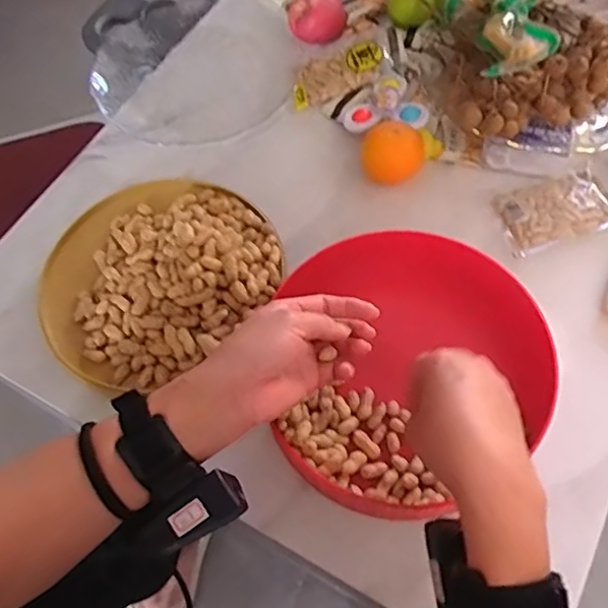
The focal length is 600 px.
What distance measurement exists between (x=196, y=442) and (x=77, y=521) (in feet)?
0.295

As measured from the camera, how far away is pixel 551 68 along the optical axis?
2.013 ft

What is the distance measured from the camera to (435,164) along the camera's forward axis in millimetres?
653

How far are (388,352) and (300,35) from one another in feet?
1.408

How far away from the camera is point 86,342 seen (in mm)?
562

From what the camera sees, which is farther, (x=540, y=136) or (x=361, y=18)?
(x=361, y=18)

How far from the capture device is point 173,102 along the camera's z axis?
70.0 centimetres

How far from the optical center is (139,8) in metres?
0.850

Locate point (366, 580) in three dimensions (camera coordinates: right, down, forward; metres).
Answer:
(0.050, 0.221, 0.482)

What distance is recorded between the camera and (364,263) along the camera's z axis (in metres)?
0.536

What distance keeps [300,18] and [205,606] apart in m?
0.771

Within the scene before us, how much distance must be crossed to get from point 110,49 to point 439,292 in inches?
20.06

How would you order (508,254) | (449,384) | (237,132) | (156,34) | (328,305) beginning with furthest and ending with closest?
(156,34)
(237,132)
(508,254)
(328,305)
(449,384)

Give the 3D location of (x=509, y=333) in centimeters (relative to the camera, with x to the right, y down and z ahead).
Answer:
(17.2, 2.5, 50.2)

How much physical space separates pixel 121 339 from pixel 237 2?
491 mm

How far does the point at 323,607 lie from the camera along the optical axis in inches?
32.71

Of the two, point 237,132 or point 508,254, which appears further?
point 237,132

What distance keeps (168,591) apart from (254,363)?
0.509 metres

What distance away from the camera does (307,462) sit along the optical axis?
0.499 m

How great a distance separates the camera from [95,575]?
0.675 meters

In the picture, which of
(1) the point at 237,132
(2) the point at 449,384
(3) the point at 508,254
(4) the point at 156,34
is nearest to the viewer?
(2) the point at 449,384

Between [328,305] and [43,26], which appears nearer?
[328,305]

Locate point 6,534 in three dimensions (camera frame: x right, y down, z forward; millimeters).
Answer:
(-185, 143, 373)
